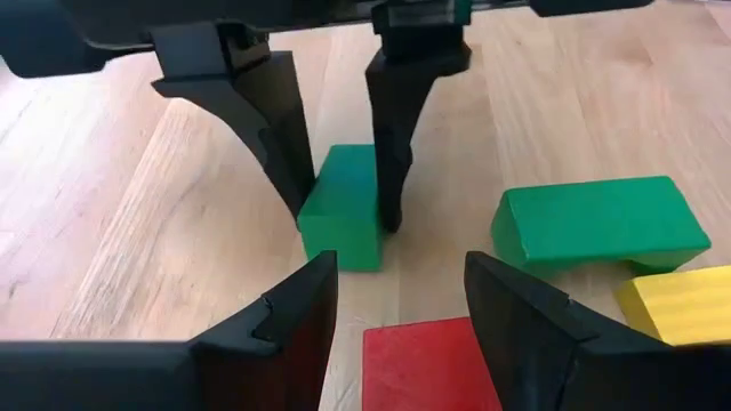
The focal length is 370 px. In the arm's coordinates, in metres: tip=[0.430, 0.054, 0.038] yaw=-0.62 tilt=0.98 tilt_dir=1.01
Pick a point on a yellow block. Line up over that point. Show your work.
Yellow block: pixel (676, 303)
Spot straight below the gripper: (403, 320)
Offset right in the picture: about 0.092 m
Offset up in the picture: about -0.002 m
Picture right, in the arm's axes = (cos(yaw), sin(yaw)) = (cos(-0.62), sin(-0.62)) = (0.814, -0.581)
Picture up, in the arm's axes = (-sin(yaw), cos(yaw)) = (0.581, 0.814)
Move = offset right * picture right + offset up * picture up = 0.092 * (0.814, -0.581) + (-0.002) * (0.581, 0.814) = (0.074, -0.055) m
New position = tip + move = (0.430, 0.054) + (0.074, -0.055) = (0.504, -0.001) m
Distance to move = sqrt(0.074^2 + (-0.055)^2) = 0.092 m
Lined up before the move (within 0.02 m)? 0.092 >= 0.02, so no
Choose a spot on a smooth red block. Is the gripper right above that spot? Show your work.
Smooth red block: pixel (425, 369)
Spot straight below the gripper: (403, 320)
Offset right in the picture: about 0.006 m
Offset up in the picture: about -0.020 m
Picture right, in the arm's axes = (cos(yaw), sin(yaw)) = (cos(-0.62), sin(-0.62)) = (0.814, -0.581)
Picture up, in the arm's axes = (-sin(yaw), cos(yaw)) = (0.581, 0.814)
Move = offset right * picture right + offset up * picture up = 0.006 * (0.814, -0.581) + (-0.020) * (0.581, 0.814) = (-0.007, -0.020) m
New position = tip + move = (0.430, 0.054) + (-0.007, -0.020) = (0.423, 0.034) m
Distance to move = sqrt((-0.007)^2 + (-0.020)^2) = 0.021 m
Lined up (within 0.02 m)? 0.021 >= 0.02, so no
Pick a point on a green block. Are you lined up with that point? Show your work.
Green block: pixel (567, 226)
Spot straight below the gripper: (403, 320)
Offset right in the picture: about 0.057 m
Offset up in the picture: about 0.021 m
Picture right, in the arm's axes = (cos(yaw), sin(yaw)) = (cos(-0.62), sin(-0.62)) = (0.814, -0.581)
Picture up, in the arm's axes = (-sin(yaw), cos(yaw)) = (0.581, 0.814)
Move = offset right * picture right + offset up * picture up = 0.057 * (0.814, -0.581) + 0.021 * (0.581, 0.814) = (0.059, -0.016) m
New position = tip + move = (0.430, 0.054) + (0.059, -0.016) = (0.489, 0.038) m
Distance to move = sqrt(0.059^2 + (-0.016)^2) = 0.061 m
Lined up (within 0.02 m)? 0.061 >= 0.02, so no
